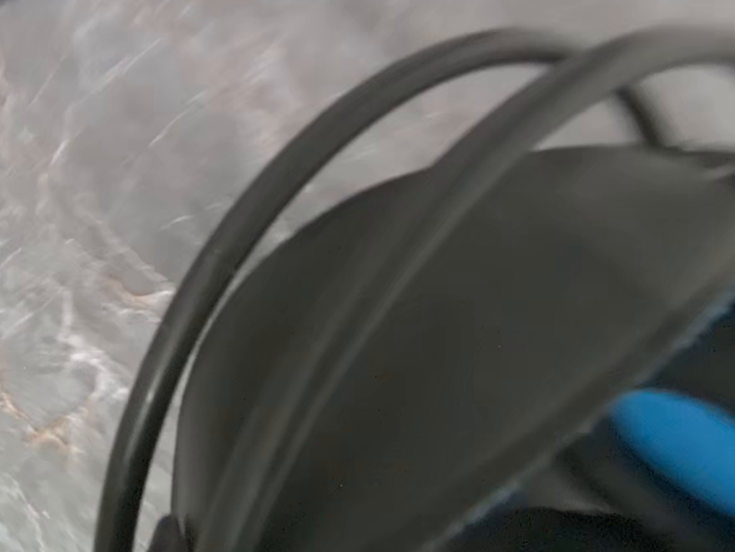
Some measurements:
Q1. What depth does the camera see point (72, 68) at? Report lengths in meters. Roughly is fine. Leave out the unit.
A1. 0.16

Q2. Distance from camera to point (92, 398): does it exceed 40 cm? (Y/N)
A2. N

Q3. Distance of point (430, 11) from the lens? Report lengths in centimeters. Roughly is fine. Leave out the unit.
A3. 22

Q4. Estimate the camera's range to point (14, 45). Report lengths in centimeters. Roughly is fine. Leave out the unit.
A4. 15

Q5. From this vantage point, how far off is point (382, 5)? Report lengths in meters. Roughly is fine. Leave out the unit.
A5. 0.21

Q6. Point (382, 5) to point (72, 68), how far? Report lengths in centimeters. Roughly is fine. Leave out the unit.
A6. 11

